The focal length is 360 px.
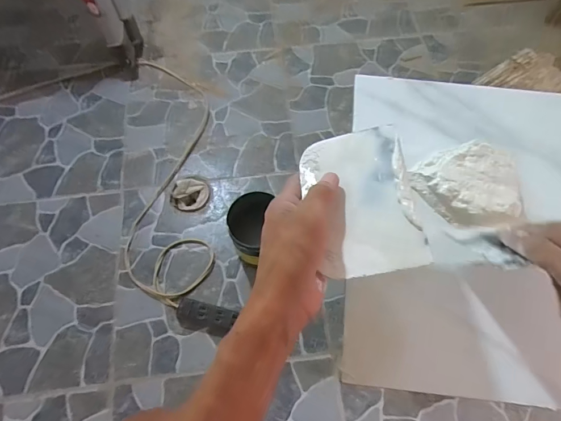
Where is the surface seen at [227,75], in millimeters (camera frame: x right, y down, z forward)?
(-134, -344, 941)

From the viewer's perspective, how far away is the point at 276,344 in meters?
0.255

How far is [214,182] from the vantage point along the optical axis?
2.620 feet

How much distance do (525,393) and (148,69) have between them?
39.64 inches

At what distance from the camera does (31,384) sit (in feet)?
1.990

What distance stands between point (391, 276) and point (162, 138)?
656 millimetres

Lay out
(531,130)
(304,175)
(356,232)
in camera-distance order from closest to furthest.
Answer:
1. (356,232)
2. (304,175)
3. (531,130)

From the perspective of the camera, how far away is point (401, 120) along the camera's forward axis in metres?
0.457

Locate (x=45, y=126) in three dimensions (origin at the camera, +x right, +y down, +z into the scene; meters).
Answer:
(-0.566, -0.200, 0.886)

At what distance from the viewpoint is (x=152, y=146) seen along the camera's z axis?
834 millimetres

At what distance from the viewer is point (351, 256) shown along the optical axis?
0.947 feet

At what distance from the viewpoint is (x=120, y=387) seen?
611 millimetres

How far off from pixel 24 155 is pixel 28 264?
29.2 cm

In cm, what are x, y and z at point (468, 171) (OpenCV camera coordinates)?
(21.1, -4.4, 40.3)

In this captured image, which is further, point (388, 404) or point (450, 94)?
point (388, 404)

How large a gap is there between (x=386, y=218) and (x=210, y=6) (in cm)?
101.1

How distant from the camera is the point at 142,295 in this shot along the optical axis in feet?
2.229

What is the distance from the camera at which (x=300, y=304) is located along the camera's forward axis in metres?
0.268

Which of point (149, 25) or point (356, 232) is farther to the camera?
point (149, 25)

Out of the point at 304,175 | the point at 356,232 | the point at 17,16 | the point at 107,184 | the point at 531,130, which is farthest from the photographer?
the point at 17,16

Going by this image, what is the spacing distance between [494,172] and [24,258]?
0.814 meters

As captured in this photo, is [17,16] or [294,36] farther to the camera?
[17,16]

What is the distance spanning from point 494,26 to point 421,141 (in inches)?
31.22
